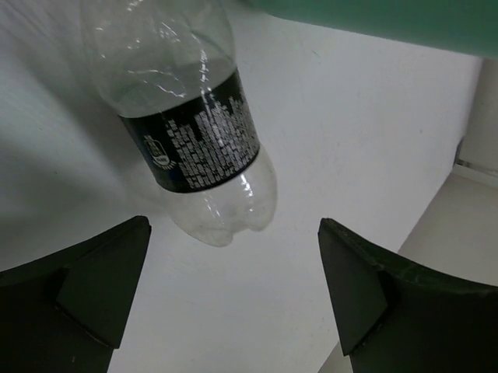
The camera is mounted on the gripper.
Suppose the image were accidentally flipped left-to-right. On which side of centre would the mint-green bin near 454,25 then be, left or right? Left.
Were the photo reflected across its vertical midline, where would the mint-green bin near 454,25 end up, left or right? Left.
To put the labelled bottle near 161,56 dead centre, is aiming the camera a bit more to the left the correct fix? Yes.
